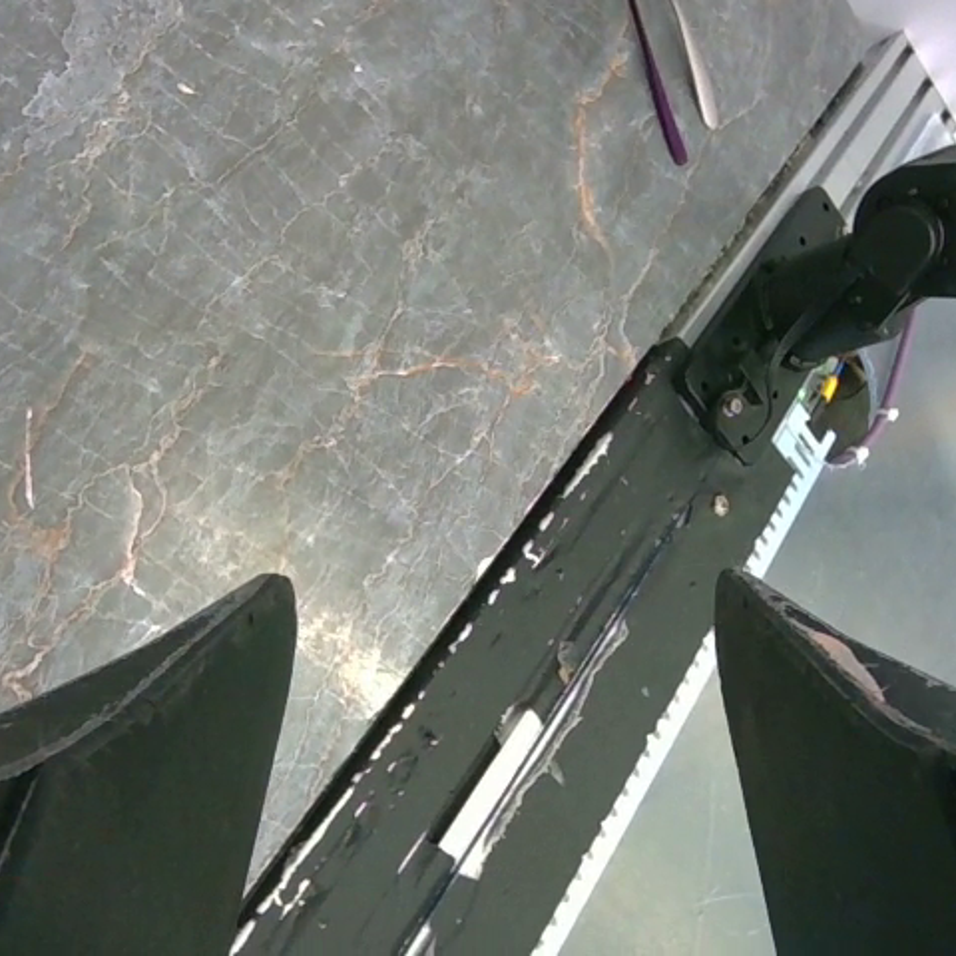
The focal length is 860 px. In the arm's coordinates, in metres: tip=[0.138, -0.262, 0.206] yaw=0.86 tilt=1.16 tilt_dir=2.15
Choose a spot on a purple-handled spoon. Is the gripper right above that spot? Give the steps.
Purple-handled spoon: pixel (654, 74)
Going straight down, the gripper lands at: (212, 622)
Error right in the image ≈ 0.224 m
Error up in the image ≈ 0.308 m
Image right, in the arm's axes = (cos(yaw), sin(yaw)) = (cos(0.86), sin(0.86)) = (0.652, 0.758)
Image up, in the arm's axes = (-sin(yaw), cos(yaw)) = (-0.758, 0.652)
Move = error right × image right + error up × image up = 0.224 × (0.652, 0.758) + 0.308 × (-0.758, 0.652) = (-0.087, 0.371) m
Goal = tip + move = (0.138, -0.262) + (-0.087, 0.371) = (0.051, 0.109) m
Length of the move = √((-0.087)² + 0.371²) = 0.381 m
Lined up (within 0.02 m)? 0.381 ≥ 0.02, so no
